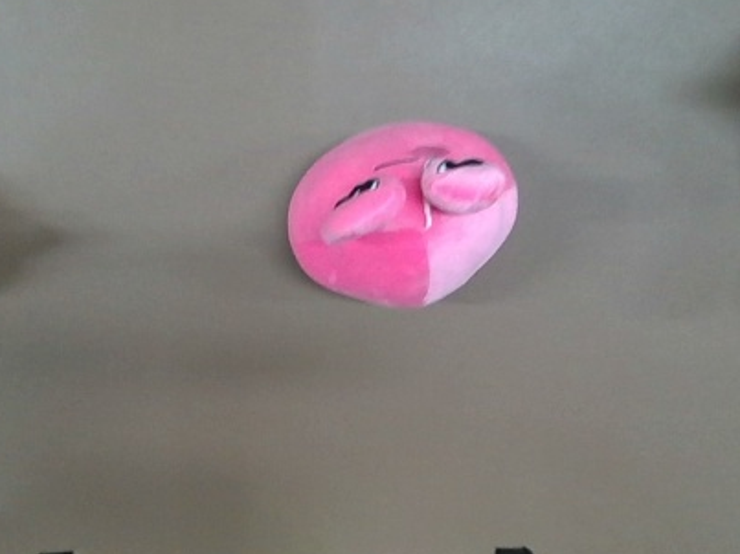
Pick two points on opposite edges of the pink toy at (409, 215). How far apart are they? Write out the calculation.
Actual span ≈ 18.8 cm
Edge pixels: (289, 215), (515, 215)
Span in the image = 515 - 289 = 226 px
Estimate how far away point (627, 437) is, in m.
0.70
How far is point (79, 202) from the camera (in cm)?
69.5
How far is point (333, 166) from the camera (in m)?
0.58
